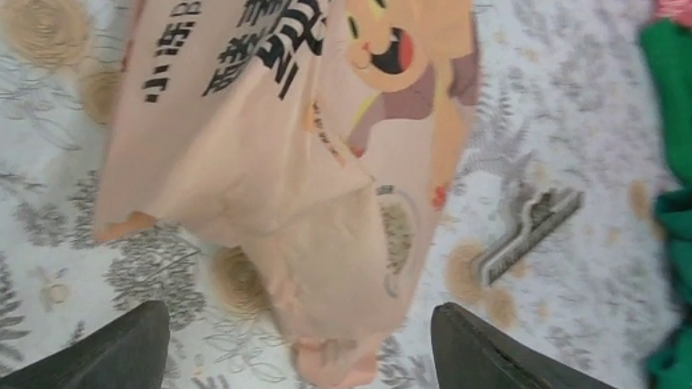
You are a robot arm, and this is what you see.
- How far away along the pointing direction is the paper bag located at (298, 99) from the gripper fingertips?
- About 0.058 metres
